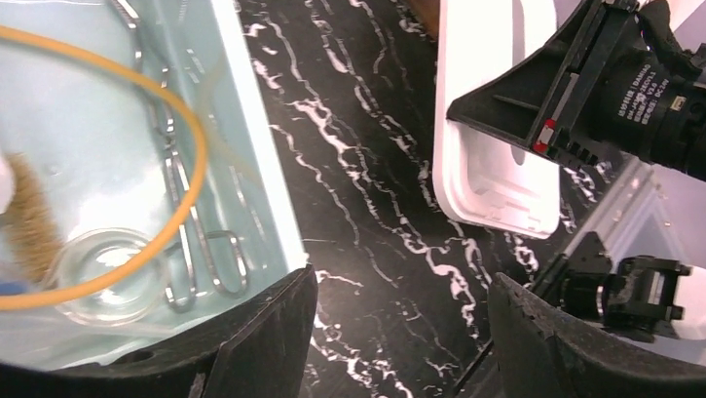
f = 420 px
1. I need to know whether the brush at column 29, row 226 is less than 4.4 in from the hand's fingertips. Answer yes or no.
No.
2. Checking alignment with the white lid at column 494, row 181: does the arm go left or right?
Right.
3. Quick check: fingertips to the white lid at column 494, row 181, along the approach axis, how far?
17.1 cm.
